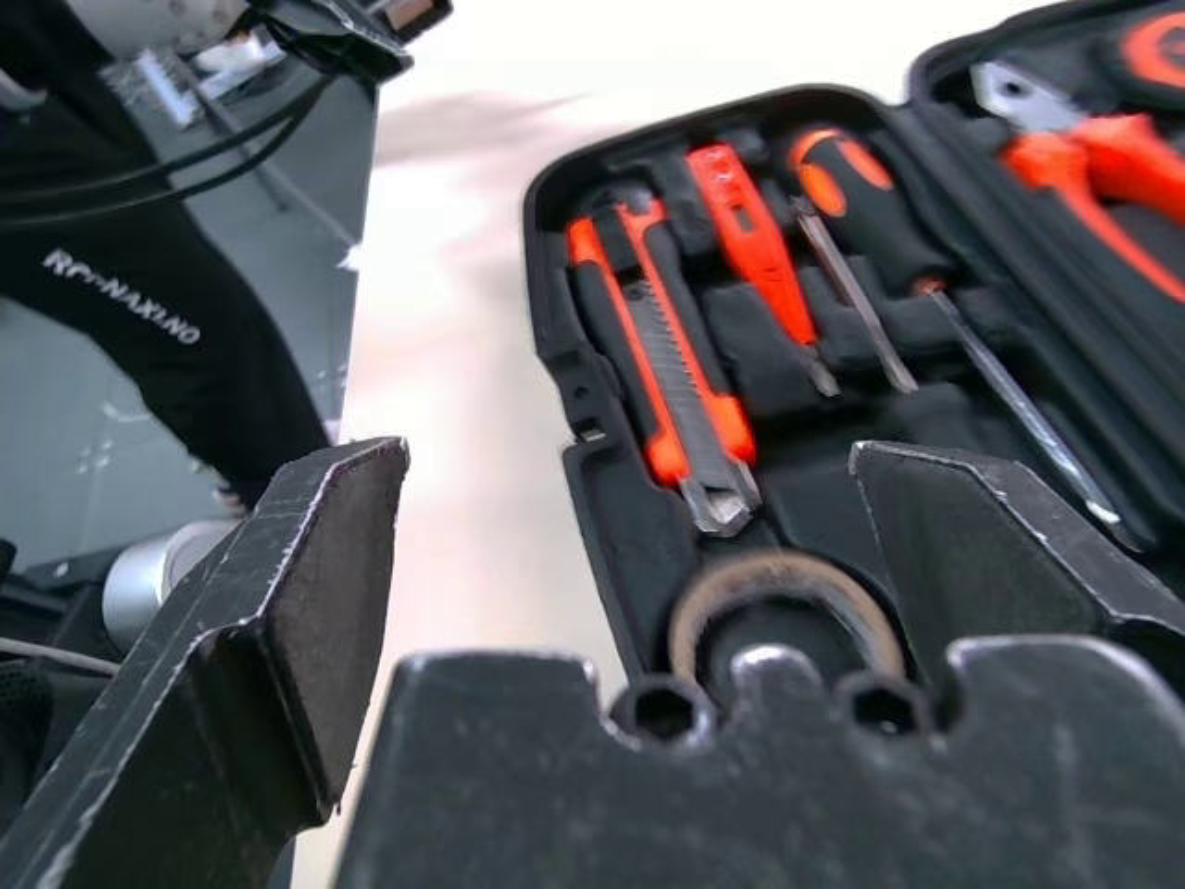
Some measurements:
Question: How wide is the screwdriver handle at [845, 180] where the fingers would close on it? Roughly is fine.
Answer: 24 millimetres

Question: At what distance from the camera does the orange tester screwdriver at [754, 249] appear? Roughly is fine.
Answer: 239 millimetres

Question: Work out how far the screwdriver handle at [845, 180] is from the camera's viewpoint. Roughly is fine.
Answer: 249 millimetres

